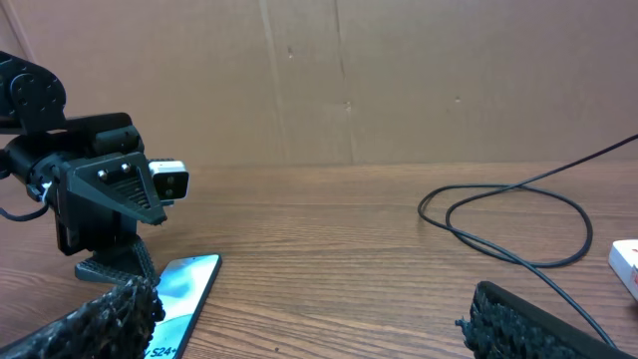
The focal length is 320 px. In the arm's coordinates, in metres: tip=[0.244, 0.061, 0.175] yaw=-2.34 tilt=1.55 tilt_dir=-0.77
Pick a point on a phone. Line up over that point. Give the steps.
Phone: pixel (186, 278)
Where the gripper would land: below the picture
Offset right in the picture ≈ -0.190 m
Offset up in the picture ≈ 0.232 m
Picture right, in the arm's axes = (cos(yaw), sin(yaw)) = (cos(-2.34), sin(-2.34)) = (-0.696, -0.718)
Picture up, in the arm's axes = (-sin(yaw), cos(yaw)) = (0.718, -0.696)
Move = offset right × picture right + offset up × picture up = -0.190 × (-0.696, -0.718) + 0.232 × (0.718, -0.696) = (0.299, -0.025) m
Target = tip + move = (0.244, 0.061) + (0.299, -0.025) = (0.543, 0.036) m
Length of the move = √(0.299² + (-0.025)²) = 0.300 m
Lined up before moving (within 0.02 m)? 0.300 ≥ 0.02, so no
